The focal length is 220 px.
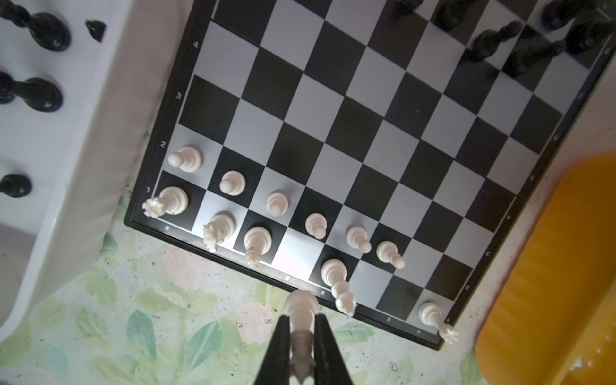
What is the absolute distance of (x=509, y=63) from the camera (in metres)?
0.154

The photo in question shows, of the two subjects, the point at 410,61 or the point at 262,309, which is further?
the point at 262,309

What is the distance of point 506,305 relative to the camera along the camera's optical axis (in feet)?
0.634

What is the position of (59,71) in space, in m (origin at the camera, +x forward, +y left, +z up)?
(0.146, 0.163, 0.084)

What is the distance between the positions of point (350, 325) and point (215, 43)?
0.774 feet

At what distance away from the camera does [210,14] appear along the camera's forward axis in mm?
135

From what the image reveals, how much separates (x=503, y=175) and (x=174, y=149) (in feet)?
0.811

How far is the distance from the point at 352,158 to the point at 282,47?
8.3 cm

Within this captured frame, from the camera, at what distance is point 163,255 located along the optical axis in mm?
178

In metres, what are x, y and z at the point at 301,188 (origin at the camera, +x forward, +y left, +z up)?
(0.158, 0.000, 0.010)

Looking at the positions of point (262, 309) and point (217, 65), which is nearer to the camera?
point (217, 65)

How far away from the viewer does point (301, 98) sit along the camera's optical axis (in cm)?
14.8

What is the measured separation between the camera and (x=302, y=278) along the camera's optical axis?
6.75 inches

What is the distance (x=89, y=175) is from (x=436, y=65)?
22.1 cm

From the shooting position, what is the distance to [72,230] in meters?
0.120

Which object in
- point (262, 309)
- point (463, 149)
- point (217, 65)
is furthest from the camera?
point (262, 309)

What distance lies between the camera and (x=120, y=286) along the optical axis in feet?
0.590
